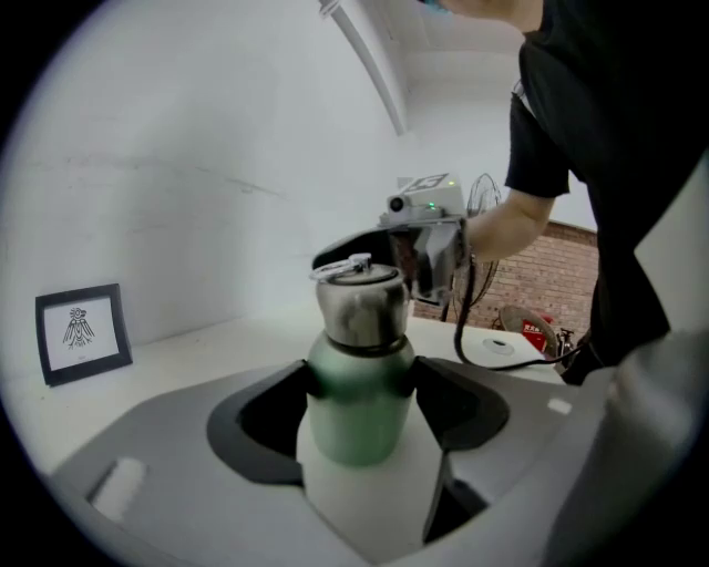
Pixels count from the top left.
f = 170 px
In the comparison between point x=228, y=290 and the bottle located at x=349, y=426, the closer to the camera is the bottle located at x=349, y=426.
The image puts point x=383, y=384 at a depth of 0.09 m.
Between point x=487, y=341 and point x=367, y=178, the one that comes first in depth is point x=487, y=341.
Point x=343, y=343 has a depth from the camera of 0.10 m.
By my estimate, point x=315, y=229 is 0.50 m from the camera.
The camera is separated from point x=269, y=214 by 0.35 m.
The vector from the bottle located at x=349, y=426 to point x=367, y=178 has a length of 0.94 m.
